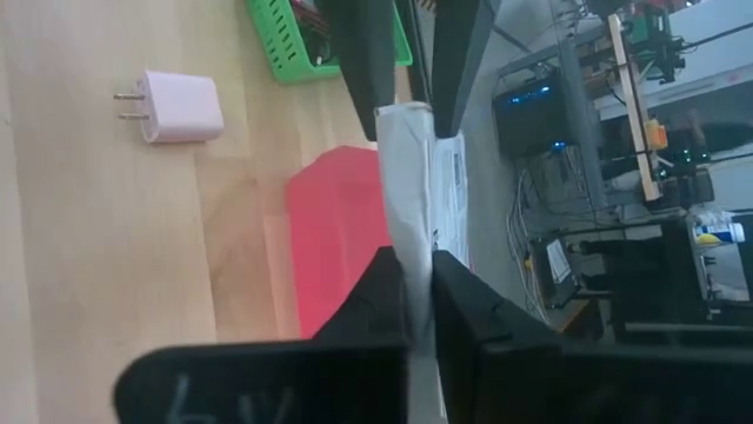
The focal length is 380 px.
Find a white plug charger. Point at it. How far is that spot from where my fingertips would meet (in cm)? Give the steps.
Where the fingertips would meet: pixel (414, 274), depth ≈ 10.9 cm
White plug charger: pixel (177, 106), depth ≈ 23.9 cm
Forward = object depth - fingertip depth = 23.9 - 10.9 = 13.0 cm
Right of the fingertips ≈ -13.7 cm
Down from the fingertips ≈ -8.3 cm
Total distance = √(forward² + right² + down²) = √(13.0² + (-13.7)² + (-8.3)²) = 20.6 cm
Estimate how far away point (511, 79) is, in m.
3.126
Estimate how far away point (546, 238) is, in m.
3.027
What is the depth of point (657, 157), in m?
2.833
